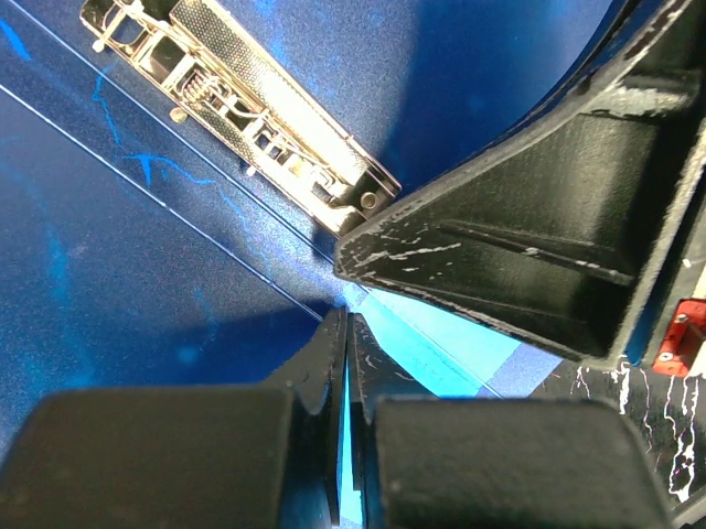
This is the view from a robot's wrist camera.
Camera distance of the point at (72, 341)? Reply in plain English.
Seen from the camera, the point at (72, 341) lies at a depth of 122 millimeters.

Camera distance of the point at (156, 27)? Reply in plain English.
Seen from the camera, the point at (156, 27) lies at a depth of 119 millimeters.

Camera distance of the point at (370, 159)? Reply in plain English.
Seen from the camera, the point at (370, 159) lies at a depth of 150 millimeters.

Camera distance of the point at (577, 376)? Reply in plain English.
Seen from the camera, the point at (577, 376) lies at a depth of 210 millimeters.

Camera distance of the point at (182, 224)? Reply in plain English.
Seen from the camera, the point at (182, 224) lies at a depth of 129 millimeters.

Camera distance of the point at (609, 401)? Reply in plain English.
Seen from the camera, the point at (609, 401) lies at a depth of 223 millimeters.

